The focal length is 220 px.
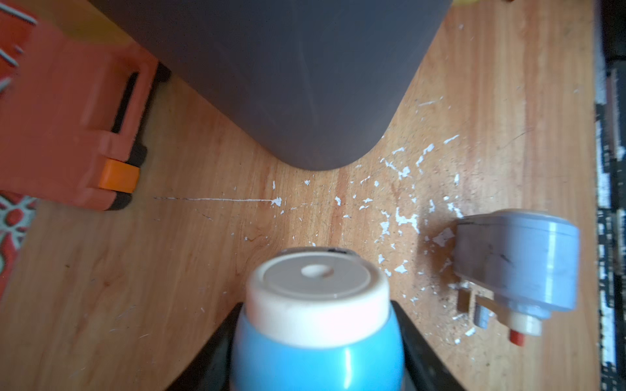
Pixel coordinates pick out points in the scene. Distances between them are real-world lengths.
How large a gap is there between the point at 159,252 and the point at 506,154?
0.44 metres

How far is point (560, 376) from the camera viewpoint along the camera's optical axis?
21.0 cm

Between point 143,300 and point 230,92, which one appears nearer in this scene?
point 230,92

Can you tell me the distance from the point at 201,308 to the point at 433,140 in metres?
0.34

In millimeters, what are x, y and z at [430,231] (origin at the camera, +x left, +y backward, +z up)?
(-127, -247, -45)

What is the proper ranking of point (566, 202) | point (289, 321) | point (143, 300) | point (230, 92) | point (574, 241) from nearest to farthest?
point (289, 321)
point (230, 92)
point (574, 241)
point (566, 202)
point (143, 300)

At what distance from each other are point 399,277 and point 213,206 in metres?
0.24

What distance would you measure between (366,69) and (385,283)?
87 millimetres

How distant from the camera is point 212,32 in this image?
0.07m

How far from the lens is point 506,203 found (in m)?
0.24

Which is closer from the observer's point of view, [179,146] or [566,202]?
[566,202]

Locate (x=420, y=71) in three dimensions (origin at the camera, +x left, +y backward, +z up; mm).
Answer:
(-132, -281, 141)

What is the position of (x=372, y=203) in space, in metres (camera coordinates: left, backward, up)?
(-0.066, -0.260, -0.016)

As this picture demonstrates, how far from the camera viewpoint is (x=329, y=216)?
0.865 ft

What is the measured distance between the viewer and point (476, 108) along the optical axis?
0.26 m

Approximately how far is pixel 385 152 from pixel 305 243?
0.467 feet

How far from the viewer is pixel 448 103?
269 millimetres

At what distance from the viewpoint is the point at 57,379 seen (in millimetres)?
272

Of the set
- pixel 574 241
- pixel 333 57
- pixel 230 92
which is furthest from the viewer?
pixel 574 241

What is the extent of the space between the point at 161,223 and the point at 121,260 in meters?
0.07

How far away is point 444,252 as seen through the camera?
0.24 metres

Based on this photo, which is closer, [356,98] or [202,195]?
[356,98]

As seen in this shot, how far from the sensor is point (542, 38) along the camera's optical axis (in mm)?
268
